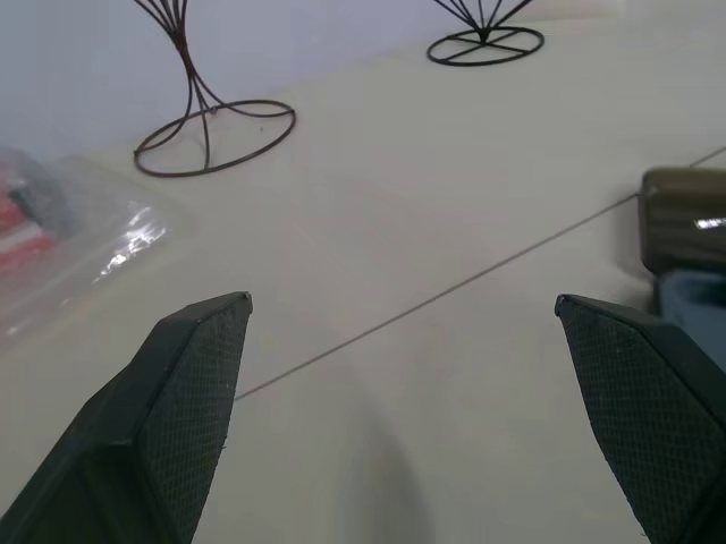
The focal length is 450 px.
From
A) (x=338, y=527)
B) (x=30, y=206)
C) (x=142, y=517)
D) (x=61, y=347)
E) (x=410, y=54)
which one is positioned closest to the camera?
(x=142, y=517)

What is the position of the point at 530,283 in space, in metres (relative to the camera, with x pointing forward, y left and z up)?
(0.205, -0.077, -0.005)

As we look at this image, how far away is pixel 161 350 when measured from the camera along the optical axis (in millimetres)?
68

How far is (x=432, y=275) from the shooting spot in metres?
0.220

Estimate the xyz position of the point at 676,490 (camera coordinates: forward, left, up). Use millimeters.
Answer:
(63, -45, -31)

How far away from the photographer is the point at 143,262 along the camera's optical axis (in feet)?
0.897

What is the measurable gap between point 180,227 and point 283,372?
0.511 ft

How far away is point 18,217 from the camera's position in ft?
0.900

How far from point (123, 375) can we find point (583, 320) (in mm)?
84

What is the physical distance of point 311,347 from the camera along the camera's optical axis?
20.0 cm

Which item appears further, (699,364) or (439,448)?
(439,448)

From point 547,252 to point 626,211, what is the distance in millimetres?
53

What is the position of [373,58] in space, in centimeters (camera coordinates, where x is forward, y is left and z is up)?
(51.1, -1.3, 24.8)

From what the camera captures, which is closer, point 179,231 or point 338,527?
point 338,527

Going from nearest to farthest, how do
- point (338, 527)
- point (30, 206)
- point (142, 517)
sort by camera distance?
point (142, 517)
point (338, 527)
point (30, 206)

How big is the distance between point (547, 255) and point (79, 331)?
24.5cm

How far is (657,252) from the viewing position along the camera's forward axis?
0.193 m

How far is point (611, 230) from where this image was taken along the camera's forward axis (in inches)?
8.73

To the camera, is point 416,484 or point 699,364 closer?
point 699,364

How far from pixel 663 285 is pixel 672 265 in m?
0.021

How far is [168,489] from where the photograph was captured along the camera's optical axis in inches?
2.38

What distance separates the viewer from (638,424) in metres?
0.071

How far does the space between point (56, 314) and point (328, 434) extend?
7.16 inches
